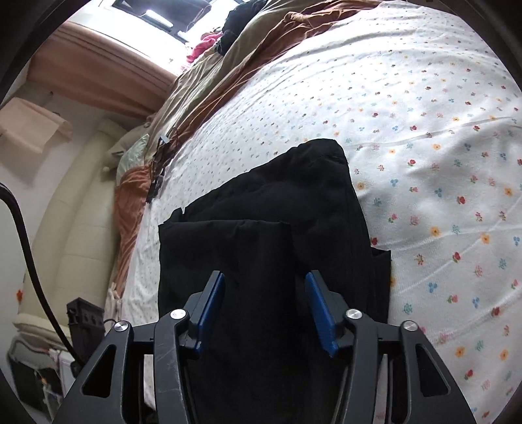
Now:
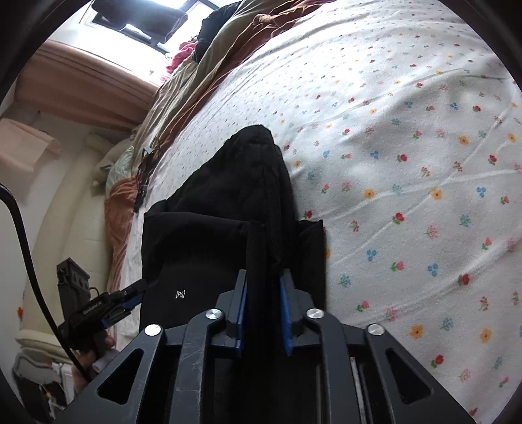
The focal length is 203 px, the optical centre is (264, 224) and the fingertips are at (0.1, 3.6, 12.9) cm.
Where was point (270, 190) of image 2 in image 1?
[352, 216]
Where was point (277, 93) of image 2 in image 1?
[323, 100]
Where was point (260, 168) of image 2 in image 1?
[342, 190]
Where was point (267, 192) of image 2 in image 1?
[350, 217]
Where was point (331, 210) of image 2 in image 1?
[397, 241]
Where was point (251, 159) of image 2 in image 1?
[328, 177]
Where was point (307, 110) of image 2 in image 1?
[364, 127]
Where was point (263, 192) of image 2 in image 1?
[346, 217]
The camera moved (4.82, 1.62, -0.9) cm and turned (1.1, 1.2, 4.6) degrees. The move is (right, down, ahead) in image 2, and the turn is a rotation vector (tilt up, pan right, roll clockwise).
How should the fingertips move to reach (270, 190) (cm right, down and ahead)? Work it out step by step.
Match in image 1: (352, 216)
Lens distortion: too large to triangulate
Depth by eye: about 13.6 cm
Right of the camera = (x - centre x) * depth / focal length = (270 - 264) * 13.6 / 203 = 0.4 cm
Down from the camera = (y - centre y) * depth / focal length = (190 - 224) * 13.6 / 203 = -2.3 cm
Offset = (right, down, depth) - fingertips = (0.4, -2.3, 13.6) - (0.1, 3.6, 12.9) = (0.3, -5.9, 0.7) cm
Between the fingers? no
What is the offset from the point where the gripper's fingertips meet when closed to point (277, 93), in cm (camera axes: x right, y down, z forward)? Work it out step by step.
Match in image 1: (323, 100)
Lens distortion: too large to triangulate
Depth by eye: about 25.7 cm
Right of the camera: about 1.9 cm
Down from the camera: about -19.7 cm
Offset = (right, down, depth) - fingertips = (1.9, -19.7, 25.7) - (0.1, 3.6, 12.9) = (1.8, -23.3, 12.8) cm
Between the fingers? no
